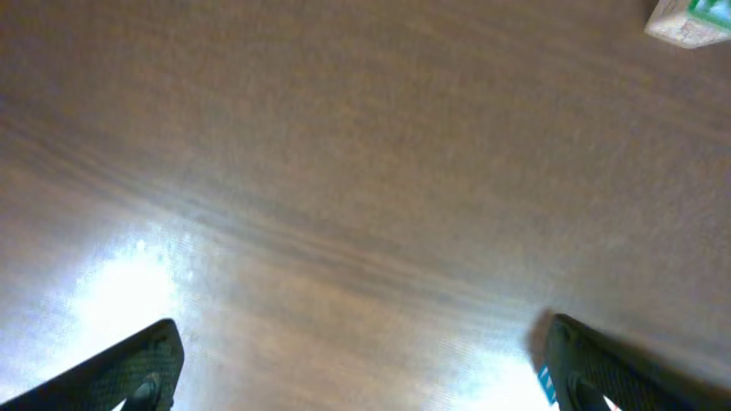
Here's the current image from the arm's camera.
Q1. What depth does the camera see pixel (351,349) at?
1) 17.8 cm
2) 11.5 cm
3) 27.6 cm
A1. 3)

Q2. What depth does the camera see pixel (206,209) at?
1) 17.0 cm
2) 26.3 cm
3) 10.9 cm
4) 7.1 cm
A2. 2)

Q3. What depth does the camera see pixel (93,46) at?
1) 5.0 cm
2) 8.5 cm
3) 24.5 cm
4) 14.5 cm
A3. 3)

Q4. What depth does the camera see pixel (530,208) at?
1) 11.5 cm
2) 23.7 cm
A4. 2)

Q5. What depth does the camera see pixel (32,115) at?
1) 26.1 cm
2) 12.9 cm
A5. 1)

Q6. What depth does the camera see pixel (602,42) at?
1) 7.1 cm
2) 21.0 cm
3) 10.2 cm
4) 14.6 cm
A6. 2)

